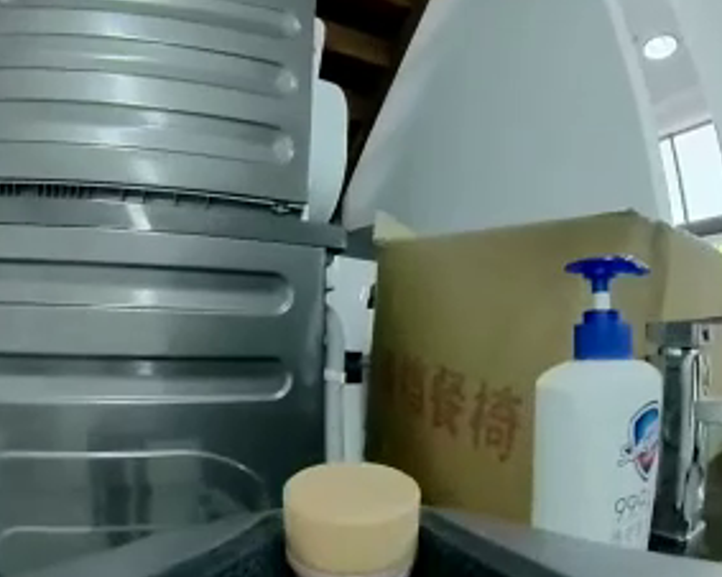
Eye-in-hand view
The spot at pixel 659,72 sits 311 centimeters from the camera.
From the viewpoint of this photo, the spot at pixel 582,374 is 17 centimeters away.
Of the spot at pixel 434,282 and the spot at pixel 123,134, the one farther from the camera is the spot at pixel 434,282.
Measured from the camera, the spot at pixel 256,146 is 43 centimeters away.
